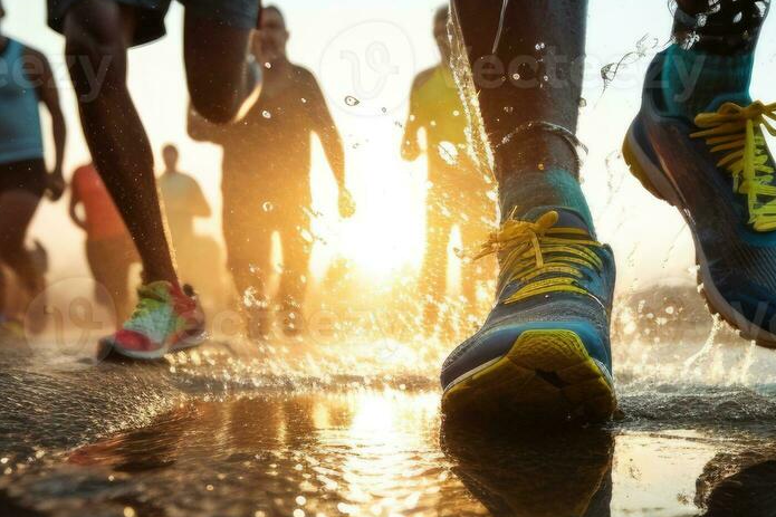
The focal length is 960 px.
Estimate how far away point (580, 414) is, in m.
0.551
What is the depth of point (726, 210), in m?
0.678
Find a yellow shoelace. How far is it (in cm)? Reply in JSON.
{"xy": [751, 154], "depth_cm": 66.9}
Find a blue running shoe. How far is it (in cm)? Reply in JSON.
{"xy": [740, 217], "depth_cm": 66.8}
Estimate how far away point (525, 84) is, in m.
0.658
